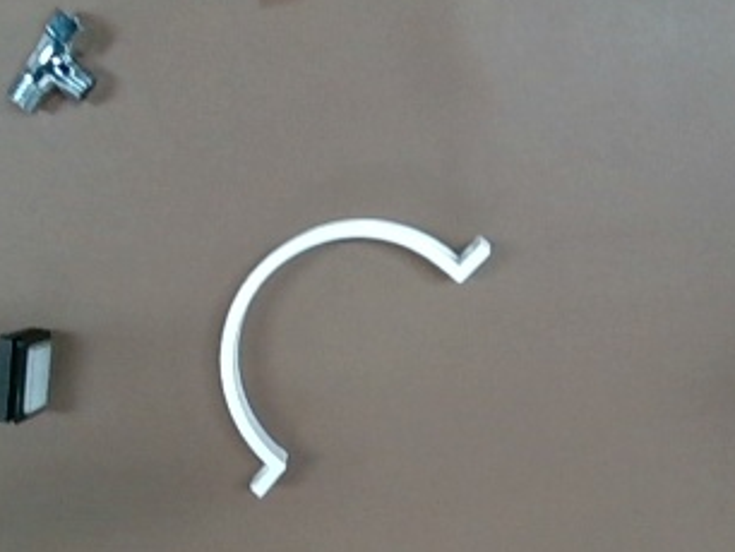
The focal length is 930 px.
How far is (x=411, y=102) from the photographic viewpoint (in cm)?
53.2

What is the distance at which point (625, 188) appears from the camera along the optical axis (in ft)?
1.77

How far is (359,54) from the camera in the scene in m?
0.53

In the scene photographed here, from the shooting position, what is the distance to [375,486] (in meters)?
0.56

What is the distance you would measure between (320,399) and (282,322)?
5.2cm

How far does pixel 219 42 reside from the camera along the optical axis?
1.730ft

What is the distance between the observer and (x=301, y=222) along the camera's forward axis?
0.54m

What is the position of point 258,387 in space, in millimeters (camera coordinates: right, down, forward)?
(-65, 66, 555)

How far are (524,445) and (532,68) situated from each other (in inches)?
8.76

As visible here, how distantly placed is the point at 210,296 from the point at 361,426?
119mm

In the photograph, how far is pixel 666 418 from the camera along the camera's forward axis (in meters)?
0.56

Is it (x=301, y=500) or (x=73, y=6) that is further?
(x=301, y=500)

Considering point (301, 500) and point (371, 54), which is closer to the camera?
point (371, 54)

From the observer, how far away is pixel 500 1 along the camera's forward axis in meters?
0.53

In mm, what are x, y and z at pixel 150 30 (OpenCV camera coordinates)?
(-123, -139, 526)

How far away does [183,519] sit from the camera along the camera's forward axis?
22.26 inches

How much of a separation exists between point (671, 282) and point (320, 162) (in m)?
0.22

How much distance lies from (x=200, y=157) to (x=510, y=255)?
188 millimetres

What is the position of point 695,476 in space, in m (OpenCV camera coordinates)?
(0.200, 0.122, 0.564)

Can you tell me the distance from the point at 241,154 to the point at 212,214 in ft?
0.13
